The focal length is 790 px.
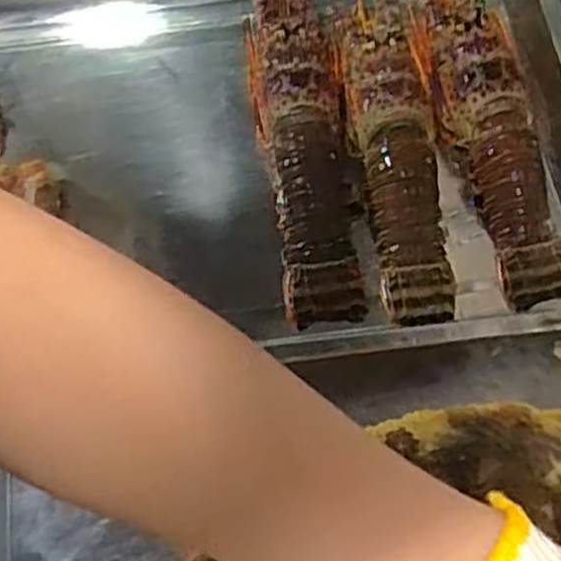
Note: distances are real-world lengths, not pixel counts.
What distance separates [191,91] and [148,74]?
4.1cm

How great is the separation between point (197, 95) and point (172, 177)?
7.6 centimetres

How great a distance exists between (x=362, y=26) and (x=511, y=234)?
0.677 ft

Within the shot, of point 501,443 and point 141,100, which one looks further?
point 141,100

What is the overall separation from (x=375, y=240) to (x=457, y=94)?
129mm

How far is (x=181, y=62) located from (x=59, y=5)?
0.119 metres

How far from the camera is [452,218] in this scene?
0.597 m

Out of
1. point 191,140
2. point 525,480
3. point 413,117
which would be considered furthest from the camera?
point 191,140

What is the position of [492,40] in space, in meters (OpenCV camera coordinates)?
(0.162, -0.184, 0.592)

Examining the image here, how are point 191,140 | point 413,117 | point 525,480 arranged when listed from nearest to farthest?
point 525,480, point 413,117, point 191,140

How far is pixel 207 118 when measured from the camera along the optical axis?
2.128 feet

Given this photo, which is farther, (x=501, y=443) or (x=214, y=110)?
(x=214, y=110)

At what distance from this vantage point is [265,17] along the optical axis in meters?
0.640

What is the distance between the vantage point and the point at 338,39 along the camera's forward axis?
626 millimetres

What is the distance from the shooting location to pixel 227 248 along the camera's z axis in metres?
0.613

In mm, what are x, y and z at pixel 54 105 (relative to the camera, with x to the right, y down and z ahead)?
(-189, -147, 652)

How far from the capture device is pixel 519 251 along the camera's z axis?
582mm

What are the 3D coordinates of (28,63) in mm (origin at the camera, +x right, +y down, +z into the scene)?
(-218, -187, 668)

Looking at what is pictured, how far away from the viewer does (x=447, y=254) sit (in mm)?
585

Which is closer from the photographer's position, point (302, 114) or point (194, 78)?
point (302, 114)

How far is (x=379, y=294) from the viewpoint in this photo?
1.901 ft

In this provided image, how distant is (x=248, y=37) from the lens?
65.9 centimetres

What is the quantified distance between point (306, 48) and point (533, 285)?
24.6cm
